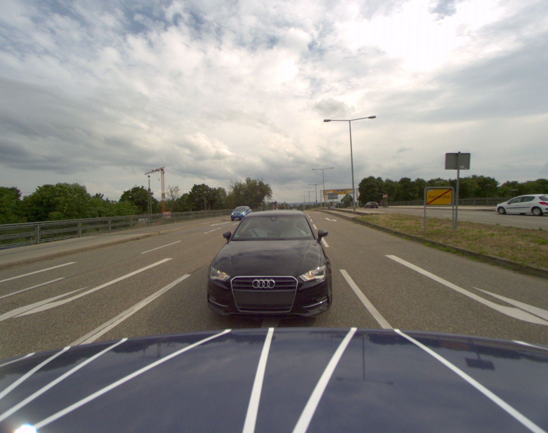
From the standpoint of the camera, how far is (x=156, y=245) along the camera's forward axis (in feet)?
38.2

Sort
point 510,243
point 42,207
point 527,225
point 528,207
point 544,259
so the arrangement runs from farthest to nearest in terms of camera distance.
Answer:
point 42,207 → point 528,207 → point 527,225 → point 510,243 → point 544,259

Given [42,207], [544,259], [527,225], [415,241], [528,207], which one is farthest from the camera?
[42,207]

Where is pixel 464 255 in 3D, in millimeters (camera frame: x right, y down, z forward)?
(5056, 1016, 6579)

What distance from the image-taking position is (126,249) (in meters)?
10.9

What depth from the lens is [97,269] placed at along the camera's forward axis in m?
7.35

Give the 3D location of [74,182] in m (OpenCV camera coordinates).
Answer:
(-56.91, -9.78, 68.56)

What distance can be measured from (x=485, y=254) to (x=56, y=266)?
505 inches

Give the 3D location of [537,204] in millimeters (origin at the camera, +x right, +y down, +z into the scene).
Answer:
(17523, -803, 16350)

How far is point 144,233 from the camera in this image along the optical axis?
16.1 meters

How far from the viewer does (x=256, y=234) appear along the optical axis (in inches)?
240

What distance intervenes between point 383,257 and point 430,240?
299cm

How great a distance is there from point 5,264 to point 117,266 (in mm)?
3993

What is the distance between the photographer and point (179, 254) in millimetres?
8937

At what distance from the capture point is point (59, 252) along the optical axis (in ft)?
32.7

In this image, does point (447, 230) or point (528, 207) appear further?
point (528, 207)

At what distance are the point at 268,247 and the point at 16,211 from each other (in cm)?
9146

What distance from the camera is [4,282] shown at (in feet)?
20.9

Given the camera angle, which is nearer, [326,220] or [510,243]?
[510,243]

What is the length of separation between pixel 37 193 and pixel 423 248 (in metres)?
90.2

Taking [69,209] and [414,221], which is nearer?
[414,221]

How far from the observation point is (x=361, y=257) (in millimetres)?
7304

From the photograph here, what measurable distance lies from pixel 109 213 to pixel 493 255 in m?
79.9
